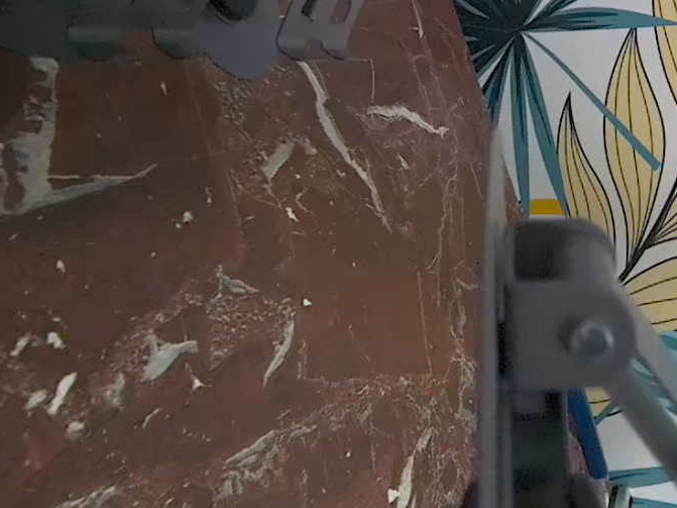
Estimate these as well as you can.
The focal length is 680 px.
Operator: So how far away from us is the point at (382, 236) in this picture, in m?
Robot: 0.421
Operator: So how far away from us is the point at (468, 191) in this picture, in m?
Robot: 0.554
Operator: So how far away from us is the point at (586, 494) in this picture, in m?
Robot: 0.090
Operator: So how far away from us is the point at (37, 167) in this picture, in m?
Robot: 0.250
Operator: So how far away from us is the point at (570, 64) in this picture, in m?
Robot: 0.651
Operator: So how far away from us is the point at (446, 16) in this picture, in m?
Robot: 0.622
